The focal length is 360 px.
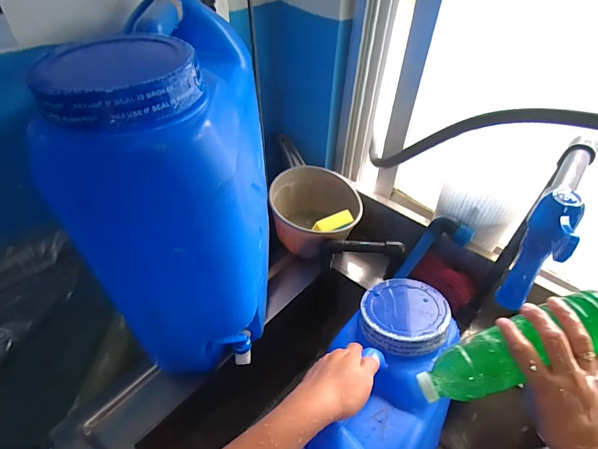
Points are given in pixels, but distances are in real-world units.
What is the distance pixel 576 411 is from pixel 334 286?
449 millimetres

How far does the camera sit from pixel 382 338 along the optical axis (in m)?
0.442

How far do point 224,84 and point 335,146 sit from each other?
1.333 ft

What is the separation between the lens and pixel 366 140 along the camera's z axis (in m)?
0.814

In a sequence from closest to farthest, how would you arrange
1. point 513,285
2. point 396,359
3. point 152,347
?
point 513,285 < point 396,359 < point 152,347

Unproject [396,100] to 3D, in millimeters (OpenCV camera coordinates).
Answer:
(190, -236, 708)

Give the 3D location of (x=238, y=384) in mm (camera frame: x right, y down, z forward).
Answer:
(-109, 296, 657)

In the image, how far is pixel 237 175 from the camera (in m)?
0.347

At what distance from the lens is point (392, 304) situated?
1.587 feet

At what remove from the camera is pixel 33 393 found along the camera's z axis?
0.681 m

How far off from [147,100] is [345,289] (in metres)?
0.540

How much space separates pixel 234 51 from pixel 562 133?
541 mm

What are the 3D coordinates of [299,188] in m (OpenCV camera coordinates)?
(0.003, -0.070, 0.743)

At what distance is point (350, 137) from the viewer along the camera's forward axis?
75.6 centimetres

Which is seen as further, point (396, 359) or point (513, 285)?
point (396, 359)

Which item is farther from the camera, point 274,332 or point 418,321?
point 274,332

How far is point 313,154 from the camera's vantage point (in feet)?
2.512

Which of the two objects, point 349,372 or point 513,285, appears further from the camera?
point 349,372

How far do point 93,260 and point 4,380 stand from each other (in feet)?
1.355

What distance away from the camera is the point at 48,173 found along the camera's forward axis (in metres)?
0.304

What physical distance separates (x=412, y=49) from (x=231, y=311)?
1.745ft

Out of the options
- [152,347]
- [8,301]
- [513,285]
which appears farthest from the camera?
[8,301]

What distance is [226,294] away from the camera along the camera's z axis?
1.327 feet
